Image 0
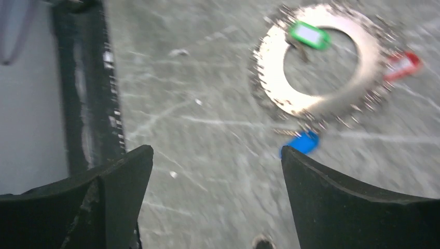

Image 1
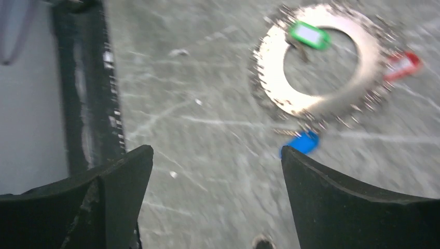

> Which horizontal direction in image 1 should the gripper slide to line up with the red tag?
right
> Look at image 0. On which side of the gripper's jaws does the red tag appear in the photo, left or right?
right
